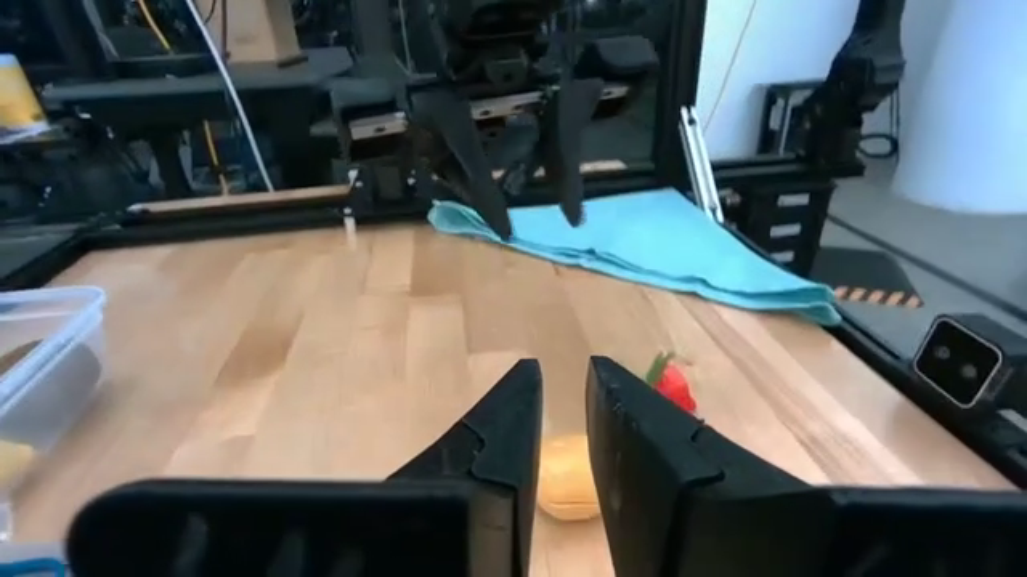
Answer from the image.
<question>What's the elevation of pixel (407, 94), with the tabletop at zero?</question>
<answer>19.3 cm.</answer>
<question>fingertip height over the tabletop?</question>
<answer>16.3 cm.</answer>
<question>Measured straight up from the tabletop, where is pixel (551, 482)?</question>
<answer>2.8 cm.</answer>
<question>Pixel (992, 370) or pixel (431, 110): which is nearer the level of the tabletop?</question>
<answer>Pixel (992, 370).</answer>
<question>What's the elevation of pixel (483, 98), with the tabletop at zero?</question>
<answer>18.6 cm.</answer>
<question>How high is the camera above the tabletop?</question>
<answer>23.5 cm.</answer>
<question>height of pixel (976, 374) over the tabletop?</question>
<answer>3.6 cm.</answer>
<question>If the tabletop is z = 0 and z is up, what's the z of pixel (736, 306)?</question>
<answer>0.0 cm.</answer>
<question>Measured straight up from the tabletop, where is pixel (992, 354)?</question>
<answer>5.0 cm.</answer>
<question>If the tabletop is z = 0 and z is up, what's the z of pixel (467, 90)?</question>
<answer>19.1 cm.</answer>
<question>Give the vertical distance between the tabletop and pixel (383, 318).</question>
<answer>0.0 cm.</answer>
